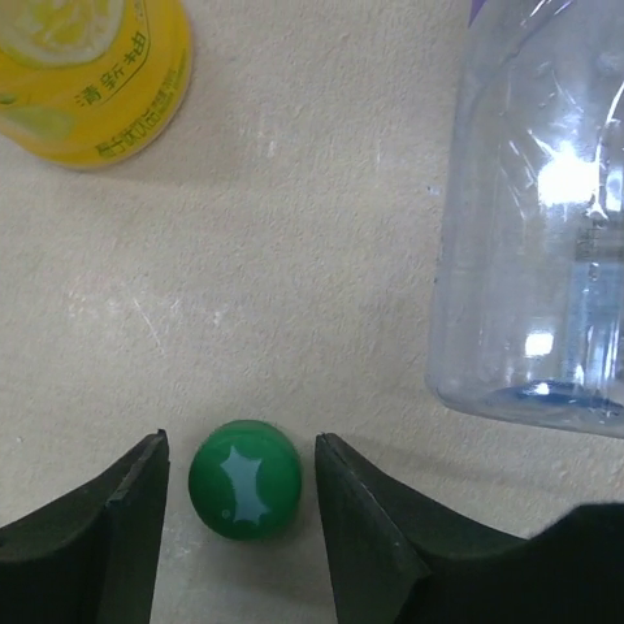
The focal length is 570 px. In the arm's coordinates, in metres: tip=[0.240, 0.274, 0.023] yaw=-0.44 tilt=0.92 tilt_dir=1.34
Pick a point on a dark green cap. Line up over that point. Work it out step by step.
Dark green cap: at (246, 464)
Where the gripper would land: (241, 457)
Gap right in the picture ≈ 0.002 m
Gap up in the picture ≈ -0.002 m
Picture right, in the arm's axes = (cos(yaw), sin(yaw)) = (cos(-0.44), sin(-0.44)) = (0.905, -0.426)
Picture up, in the arm's axes = (-sin(yaw), cos(yaw)) = (0.426, 0.905)
Move = gap right × picture right + gap up × picture up = 0.002 × (0.905, -0.426) + (-0.002) × (0.426, 0.905) = (0.001, -0.003) m
Target = tip + move = (0.240, 0.274) + (0.001, -0.003) = (0.241, 0.271) m
Length of the move = √(0.001² + (-0.003)²) = 0.003 m
Lined up before the move (within 0.02 m)? 0.003 < 0.02, so yes
